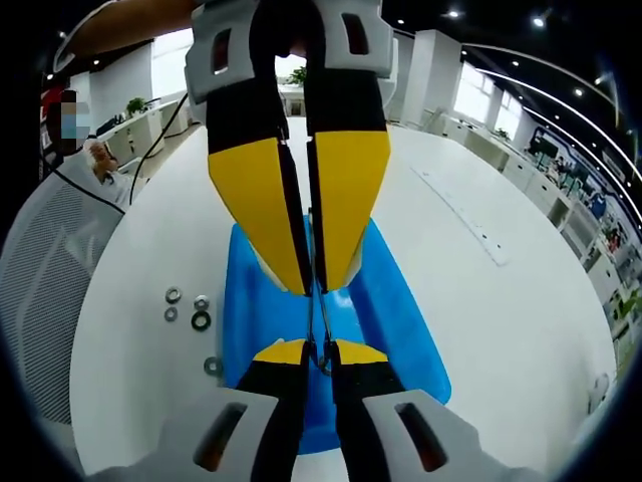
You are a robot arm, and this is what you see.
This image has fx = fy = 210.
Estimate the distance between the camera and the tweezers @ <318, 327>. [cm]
16.2

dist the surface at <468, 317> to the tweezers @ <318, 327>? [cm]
15.9

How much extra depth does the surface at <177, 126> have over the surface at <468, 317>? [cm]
273.0

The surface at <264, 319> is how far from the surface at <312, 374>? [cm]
5.9

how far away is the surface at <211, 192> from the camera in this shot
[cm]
29.2

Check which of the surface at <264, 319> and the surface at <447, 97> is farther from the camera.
surface at <447, 97>

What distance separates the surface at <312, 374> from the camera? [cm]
13.4

